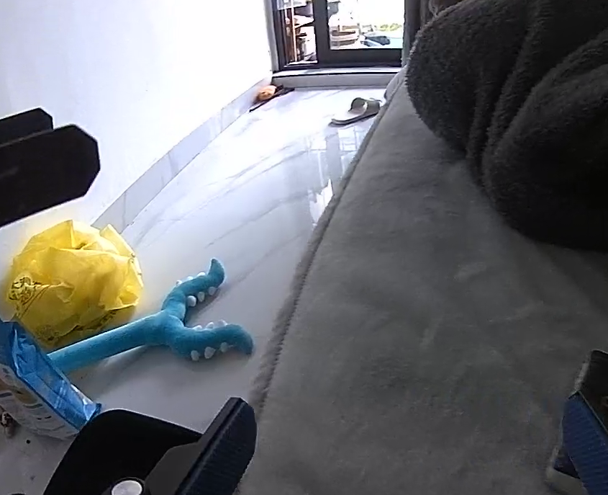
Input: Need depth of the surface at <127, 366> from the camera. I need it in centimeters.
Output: 84.9 cm
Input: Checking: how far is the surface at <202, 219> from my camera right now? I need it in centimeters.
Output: 126.4 cm
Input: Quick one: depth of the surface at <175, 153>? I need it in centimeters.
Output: 153.9 cm
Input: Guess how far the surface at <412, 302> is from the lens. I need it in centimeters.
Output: 24.6 cm
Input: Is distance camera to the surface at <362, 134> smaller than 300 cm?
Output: yes
